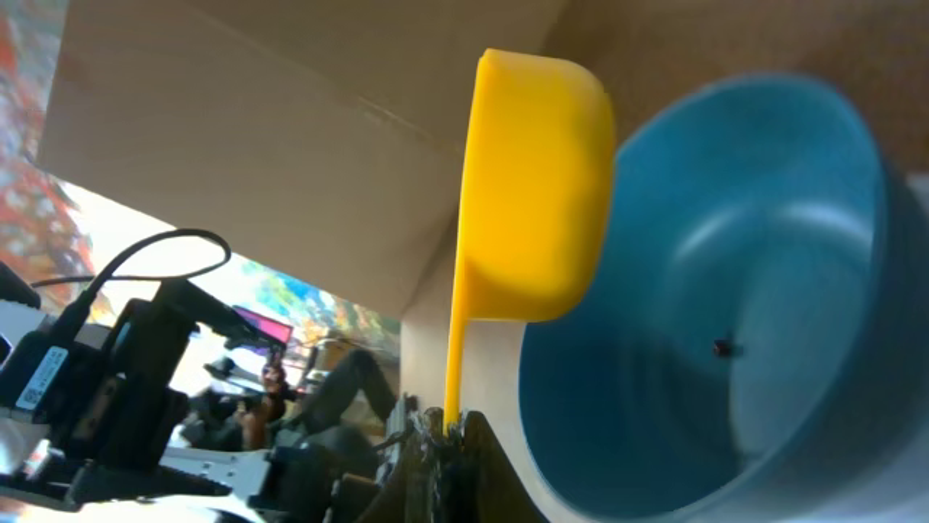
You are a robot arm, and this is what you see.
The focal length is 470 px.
Does the yellow plastic scoop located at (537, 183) sit on the left-hand side of the gripper in this picture? Yes or no?
No
What left-right shift would put the TCP in line with the blue bowl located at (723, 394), in meters? Roughly is fine.
0.11 to the right
Approach-axis distance from fingertips to the blue bowl, please. I need it in meters. Roughly is fine.
0.09
For alignment with the yellow plastic scoop, how much vertical motion in the tool frame does the gripper need, in meters? Roughly is fine.
0.05 up
What distance separates the yellow plastic scoop from the camera, in meters? Roughly is fine.
0.10
